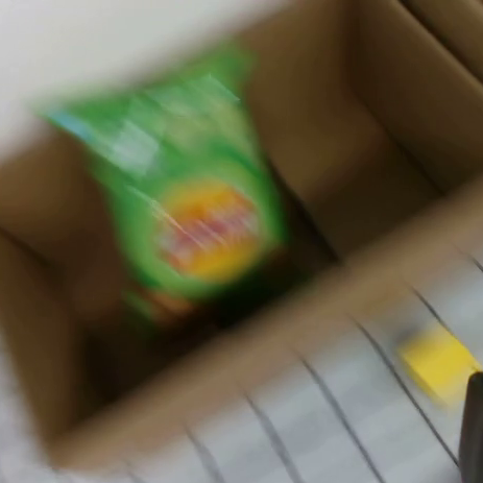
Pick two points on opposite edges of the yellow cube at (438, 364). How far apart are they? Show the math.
Real size ~ 4.1 cm
Opposite edges: (418, 385), (461, 342)
Apparent size = sqrt((461 - 418)**2 + (385 - 342)**2) = 61 px
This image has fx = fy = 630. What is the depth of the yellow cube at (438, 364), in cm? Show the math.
Depth = focal length * real size / apparent size = 630 * 4.1 / 61 = 42.3 cm
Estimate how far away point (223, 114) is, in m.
0.42
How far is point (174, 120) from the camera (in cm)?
40.7
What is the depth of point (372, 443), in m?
0.45
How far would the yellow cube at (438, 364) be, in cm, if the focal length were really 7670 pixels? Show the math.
Depth = focal length * real size / apparent size = 7670 * 4.1 / 61 = 515.5 cm
